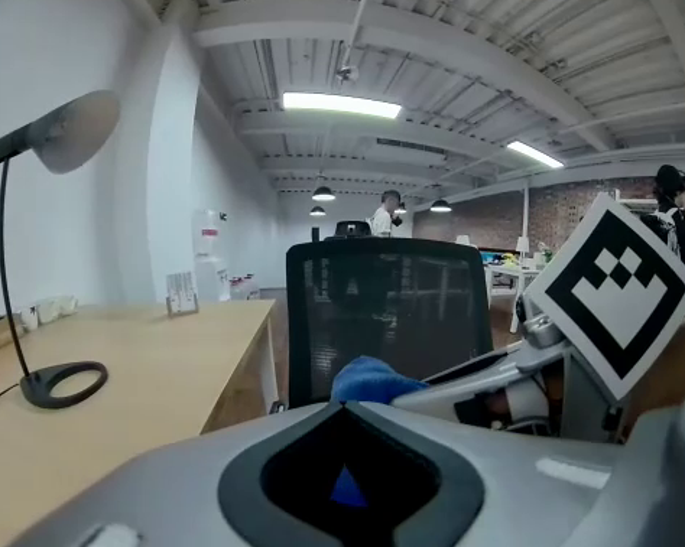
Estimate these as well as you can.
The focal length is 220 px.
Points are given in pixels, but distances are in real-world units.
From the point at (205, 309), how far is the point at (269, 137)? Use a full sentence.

The point at (269, 137) lies at a distance from the point at (205, 309) of about 3968 millimeters.

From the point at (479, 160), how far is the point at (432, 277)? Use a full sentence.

The point at (432, 277) lies at a distance from the point at (479, 160) of about 4633 millimeters.

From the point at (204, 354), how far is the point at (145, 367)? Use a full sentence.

The point at (145, 367) lies at a distance from the point at (204, 354) of about 122 millimeters.

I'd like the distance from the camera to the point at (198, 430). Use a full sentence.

From the look of it, the point at (198, 430) is 194 millimeters from the camera.

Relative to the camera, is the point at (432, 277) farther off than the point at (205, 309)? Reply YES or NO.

NO

